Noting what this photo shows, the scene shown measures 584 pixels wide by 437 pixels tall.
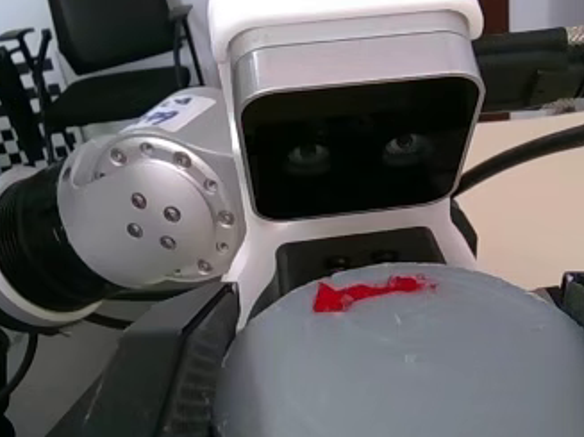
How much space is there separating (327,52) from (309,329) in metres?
0.049

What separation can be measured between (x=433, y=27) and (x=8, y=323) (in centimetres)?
22.9

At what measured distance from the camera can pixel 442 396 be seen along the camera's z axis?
0.074 meters

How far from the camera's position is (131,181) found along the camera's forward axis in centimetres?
23.1

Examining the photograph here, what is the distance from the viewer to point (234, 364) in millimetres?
85

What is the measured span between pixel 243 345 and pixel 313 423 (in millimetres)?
17

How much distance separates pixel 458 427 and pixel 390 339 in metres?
0.015

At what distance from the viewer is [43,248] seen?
26.0 cm

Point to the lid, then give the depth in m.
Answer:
(417,420), 0.072 m

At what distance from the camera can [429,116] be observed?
12.1 centimetres

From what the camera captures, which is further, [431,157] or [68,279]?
[68,279]

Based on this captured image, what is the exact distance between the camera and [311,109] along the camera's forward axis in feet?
0.380

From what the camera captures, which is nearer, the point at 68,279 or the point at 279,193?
the point at 279,193

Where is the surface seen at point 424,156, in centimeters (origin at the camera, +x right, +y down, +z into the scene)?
(2.5, -1.2, 13.0)

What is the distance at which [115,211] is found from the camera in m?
0.236

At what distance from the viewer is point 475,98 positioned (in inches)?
4.64

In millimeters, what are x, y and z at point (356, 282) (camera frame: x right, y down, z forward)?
(9, 9, 95)

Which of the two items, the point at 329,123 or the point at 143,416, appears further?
the point at 329,123
